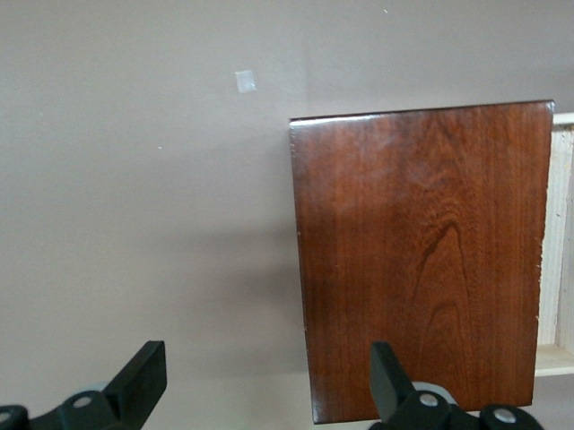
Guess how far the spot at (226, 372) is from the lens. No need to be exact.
61cm
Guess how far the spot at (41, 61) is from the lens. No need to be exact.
51cm
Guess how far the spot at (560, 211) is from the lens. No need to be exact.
44cm
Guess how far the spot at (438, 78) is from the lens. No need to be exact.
52cm
